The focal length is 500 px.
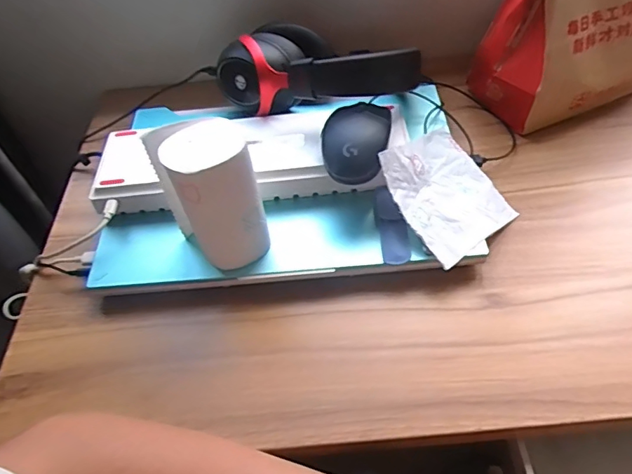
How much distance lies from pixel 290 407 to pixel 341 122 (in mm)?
250

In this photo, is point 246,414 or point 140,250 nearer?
point 246,414

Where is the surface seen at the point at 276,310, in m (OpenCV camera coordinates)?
(-0.035, 0.064, 0.438)

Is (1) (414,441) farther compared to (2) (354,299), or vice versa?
(2) (354,299)

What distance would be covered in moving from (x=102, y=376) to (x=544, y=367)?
0.360 m

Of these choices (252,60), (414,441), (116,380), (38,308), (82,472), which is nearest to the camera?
(82,472)

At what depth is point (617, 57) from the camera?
528 millimetres

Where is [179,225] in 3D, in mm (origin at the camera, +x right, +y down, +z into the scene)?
(-127, -11, 465)

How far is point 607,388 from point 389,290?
0.185 meters

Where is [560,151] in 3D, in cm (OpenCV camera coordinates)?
(27.1, -9.4, 54.8)

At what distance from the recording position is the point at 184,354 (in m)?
0.422

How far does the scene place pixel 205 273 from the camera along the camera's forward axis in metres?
0.451

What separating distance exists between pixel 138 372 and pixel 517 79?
1.534 ft

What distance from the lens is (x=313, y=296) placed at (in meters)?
0.443

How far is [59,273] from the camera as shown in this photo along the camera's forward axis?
0.484m

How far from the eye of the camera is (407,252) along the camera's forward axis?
43.7 cm

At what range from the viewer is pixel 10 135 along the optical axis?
2.452ft

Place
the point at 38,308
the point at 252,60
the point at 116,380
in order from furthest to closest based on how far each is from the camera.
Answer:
the point at 252,60
the point at 38,308
the point at 116,380

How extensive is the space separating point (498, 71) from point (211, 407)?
1.455ft

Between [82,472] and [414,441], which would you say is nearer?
[82,472]

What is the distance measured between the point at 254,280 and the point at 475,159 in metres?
0.258

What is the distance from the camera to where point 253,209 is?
1.335 ft

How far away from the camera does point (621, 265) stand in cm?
44.4
